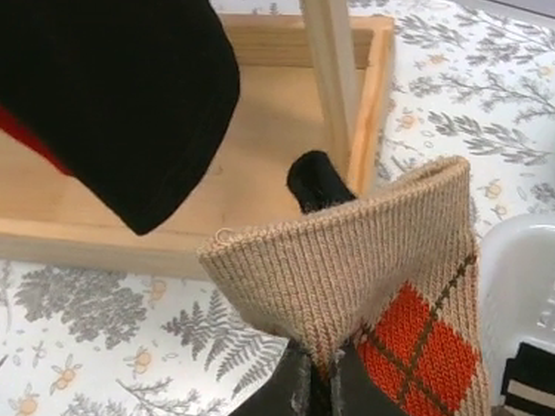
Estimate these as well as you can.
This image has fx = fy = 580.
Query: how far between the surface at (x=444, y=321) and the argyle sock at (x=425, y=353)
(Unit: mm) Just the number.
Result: 9
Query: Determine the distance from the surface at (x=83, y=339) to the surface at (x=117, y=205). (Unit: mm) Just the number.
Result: 234
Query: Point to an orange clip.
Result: not found
